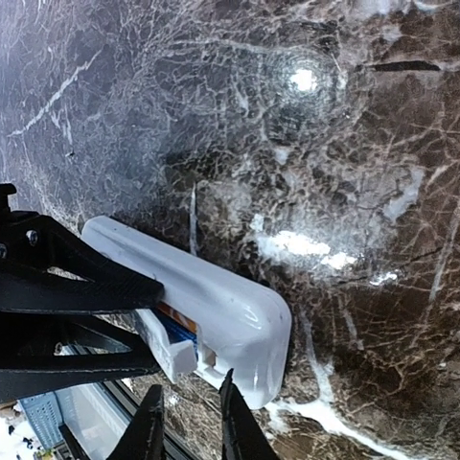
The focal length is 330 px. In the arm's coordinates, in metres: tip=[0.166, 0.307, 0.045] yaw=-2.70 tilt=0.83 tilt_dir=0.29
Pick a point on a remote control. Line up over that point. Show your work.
Remote control: pixel (219, 297)
Going straight down, the gripper lands at: (222, 376)
Gap right in the image ≈ -0.008 m
Gap up in the image ≈ 0.026 m
Image right, in the arm's axes = (cos(yaw), sin(yaw)) = (cos(-2.70), sin(-2.70)) = (-0.904, -0.427)
Image up, in the arm's axes = (-sin(yaw), cos(yaw)) = (0.427, -0.904)
Move = gap right * image right + gap up * image up = -0.008 * (-0.904, -0.427) + 0.026 * (0.427, -0.904) = (0.018, -0.020) m
Goal = tip + move = (0.166, 0.307) + (0.018, -0.020) = (0.184, 0.287) m
Length of the move = sqrt(0.018^2 + (-0.020)^2) = 0.027 m
Lined up before the move (within 0.02 m)? 0.027 >= 0.02, so no
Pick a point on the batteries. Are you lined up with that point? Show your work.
Batteries: pixel (178, 326)
Going straight down, the gripper lands at: (222, 376)
Gap right in the image ≈ -0.019 m
Gap up in the image ≈ 0.013 m
Image right, in the arm's axes = (cos(yaw), sin(yaw)) = (cos(-2.70), sin(-2.70)) = (-0.904, -0.427)
Image up, in the arm's axes = (-sin(yaw), cos(yaw)) = (0.427, -0.904)
Move = gap right * image right + gap up * image up = -0.019 * (-0.904, -0.427) + 0.013 * (0.427, -0.904) = (0.023, -0.004) m
Goal = tip + move = (0.166, 0.307) + (0.023, -0.004) = (0.189, 0.303) m
Length of the move = sqrt(0.023^2 + (-0.004)^2) = 0.023 m
Lined up (within 0.02 m)? 0.023 >= 0.02, so no
